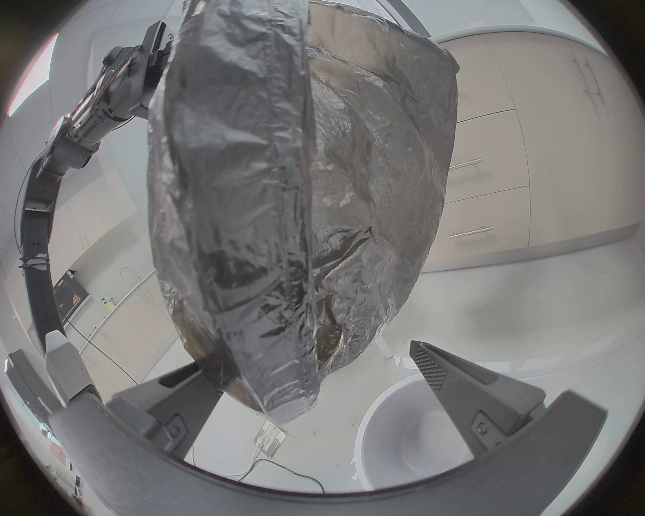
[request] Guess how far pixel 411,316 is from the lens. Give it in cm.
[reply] That's 59.8 centimetres.
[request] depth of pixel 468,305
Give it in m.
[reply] It's roughly 0.490 metres from the lens.
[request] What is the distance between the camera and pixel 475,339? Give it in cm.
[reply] 39.1 centimetres or so.
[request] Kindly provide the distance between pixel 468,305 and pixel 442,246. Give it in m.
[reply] They're about 0.234 metres apart.
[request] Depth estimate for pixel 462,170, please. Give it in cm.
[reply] Around 38.1 centimetres.
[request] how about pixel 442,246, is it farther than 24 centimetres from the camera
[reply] Yes.
